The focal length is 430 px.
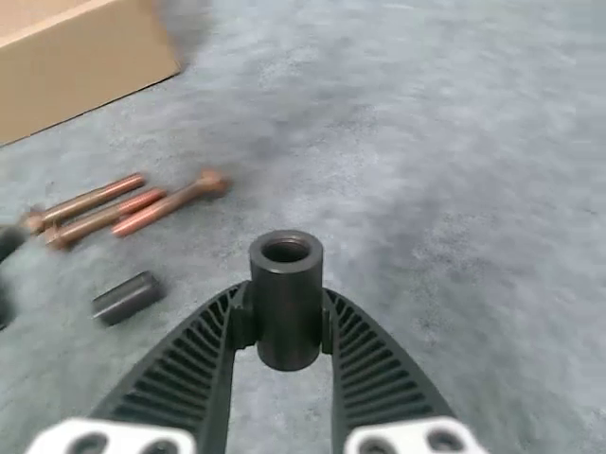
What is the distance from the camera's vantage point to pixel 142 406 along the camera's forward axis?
8.2 centimetres

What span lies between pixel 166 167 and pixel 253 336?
191 millimetres

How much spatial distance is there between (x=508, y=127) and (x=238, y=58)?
193mm

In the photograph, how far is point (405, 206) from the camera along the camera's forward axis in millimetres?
250

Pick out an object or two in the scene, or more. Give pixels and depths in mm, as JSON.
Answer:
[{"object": "held sleeve", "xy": [286, 285], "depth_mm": 109}]

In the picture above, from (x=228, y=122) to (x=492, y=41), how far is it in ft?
0.622

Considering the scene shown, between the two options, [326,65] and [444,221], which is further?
[326,65]

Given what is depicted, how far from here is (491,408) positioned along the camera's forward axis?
0.203 metres

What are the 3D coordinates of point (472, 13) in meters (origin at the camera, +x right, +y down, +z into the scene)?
(0.114, -0.153, 0.307)

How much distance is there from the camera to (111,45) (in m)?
0.272

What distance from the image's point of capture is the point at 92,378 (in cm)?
22.9

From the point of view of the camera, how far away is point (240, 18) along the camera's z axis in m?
0.332

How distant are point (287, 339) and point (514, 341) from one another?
0.146 metres

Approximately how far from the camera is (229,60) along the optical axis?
12.39 inches

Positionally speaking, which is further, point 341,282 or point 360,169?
point 360,169

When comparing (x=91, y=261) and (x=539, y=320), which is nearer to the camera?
(x=539, y=320)

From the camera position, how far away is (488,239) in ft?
0.776

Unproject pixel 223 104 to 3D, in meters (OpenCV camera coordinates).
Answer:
(-0.061, -0.086, 0.298)
